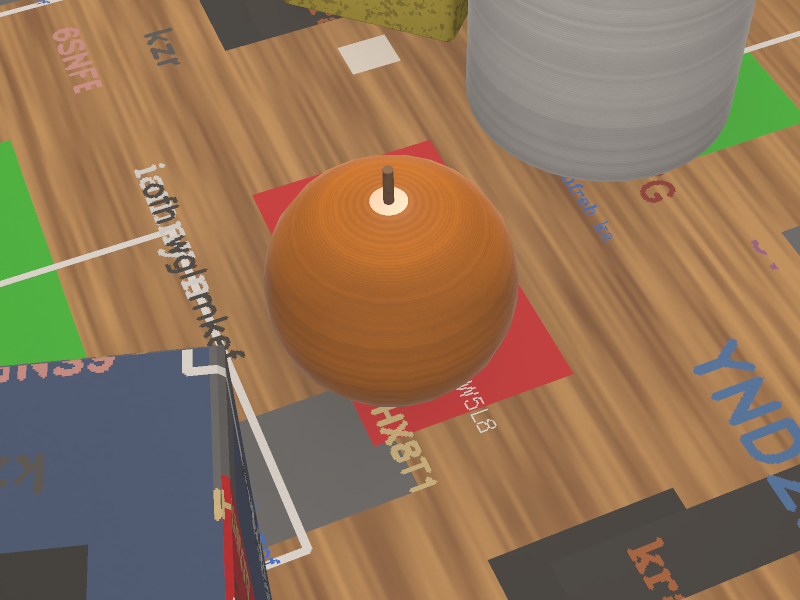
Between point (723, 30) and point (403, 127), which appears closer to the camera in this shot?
point (723, 30)

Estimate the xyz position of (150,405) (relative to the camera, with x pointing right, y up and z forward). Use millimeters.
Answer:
(-26, -11, 146)

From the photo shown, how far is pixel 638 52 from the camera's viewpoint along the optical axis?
0.360 m

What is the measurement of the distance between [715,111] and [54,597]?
11.75 inches

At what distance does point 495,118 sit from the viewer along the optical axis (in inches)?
15.77

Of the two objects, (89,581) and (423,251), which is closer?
(89,581)

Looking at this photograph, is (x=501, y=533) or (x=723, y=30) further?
(x=723, y=30)

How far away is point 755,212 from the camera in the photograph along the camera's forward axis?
1.278ft

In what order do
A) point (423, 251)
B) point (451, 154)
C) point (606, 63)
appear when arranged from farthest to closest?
point (451, 154) → point (606, 63) → point (423, 251)

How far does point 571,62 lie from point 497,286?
0.077 metres

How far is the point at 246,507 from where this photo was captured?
16.3 centimetres

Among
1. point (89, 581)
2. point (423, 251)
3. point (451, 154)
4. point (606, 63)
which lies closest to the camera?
point (89, 581)

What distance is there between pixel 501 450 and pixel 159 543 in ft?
0.696

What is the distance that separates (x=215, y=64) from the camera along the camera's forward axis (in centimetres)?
43.1

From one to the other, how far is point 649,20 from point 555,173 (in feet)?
0.200

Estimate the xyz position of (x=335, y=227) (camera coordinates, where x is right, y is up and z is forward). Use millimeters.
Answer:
(-14, 16, 316)

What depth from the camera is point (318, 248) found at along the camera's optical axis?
316 millimetres

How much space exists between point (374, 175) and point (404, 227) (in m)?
0.018

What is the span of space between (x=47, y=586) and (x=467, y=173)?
0.279 meters

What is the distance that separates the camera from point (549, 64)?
370 mm

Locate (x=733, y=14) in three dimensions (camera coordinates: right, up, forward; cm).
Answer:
(8.6, 7.4, 36.5)

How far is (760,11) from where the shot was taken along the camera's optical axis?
442 mm

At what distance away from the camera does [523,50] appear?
373 mm
